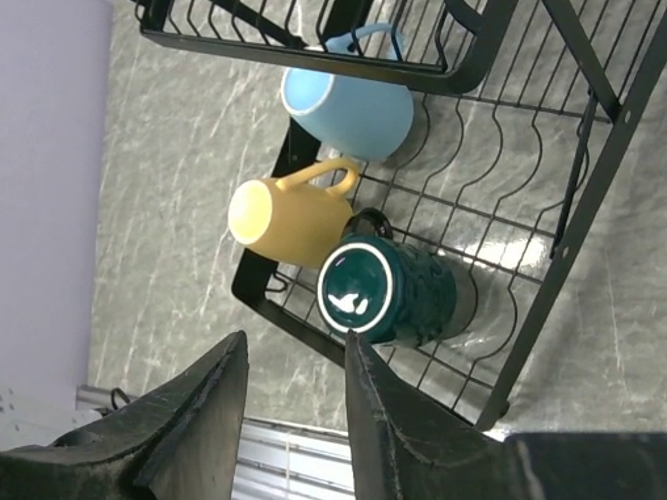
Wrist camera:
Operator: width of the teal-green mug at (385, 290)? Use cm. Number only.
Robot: 7.9
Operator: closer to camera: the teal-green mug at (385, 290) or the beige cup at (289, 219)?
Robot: teal-green mug
